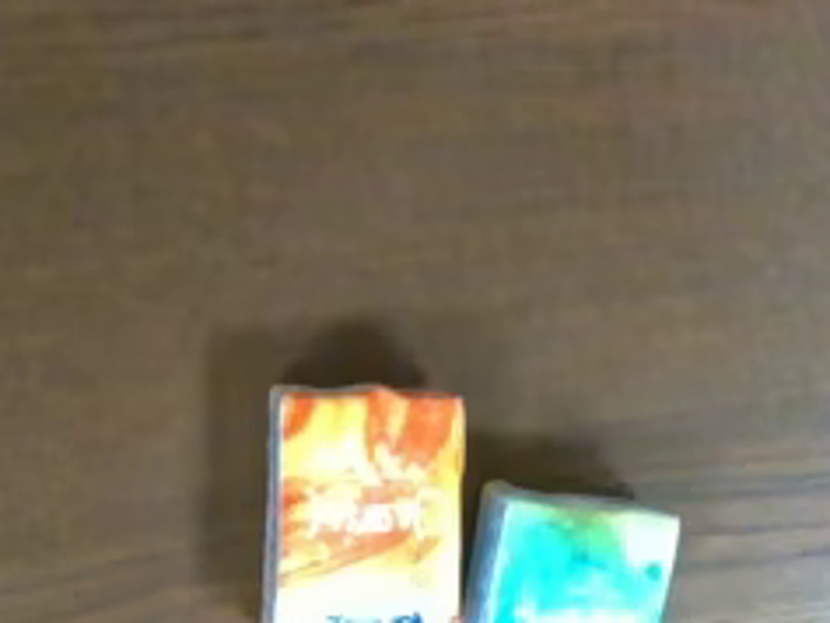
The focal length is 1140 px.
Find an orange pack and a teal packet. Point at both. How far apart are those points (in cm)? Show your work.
Orange pack: at (362, 488), depth ≈ 30.7 cm
Teal packet: at (572, 551), depth ≈ 31.3 cm
Gap across the image ≈ 6.1 cm
Depth gap = 31.3 - 30.7 = 0.6 cm
Total distance = √(gap across the image² + depth gap²) = √(6.1² + 0.6²) = 6.1 cm
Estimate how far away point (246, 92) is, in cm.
33.1
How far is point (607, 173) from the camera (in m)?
0.342
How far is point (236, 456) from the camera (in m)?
0.335
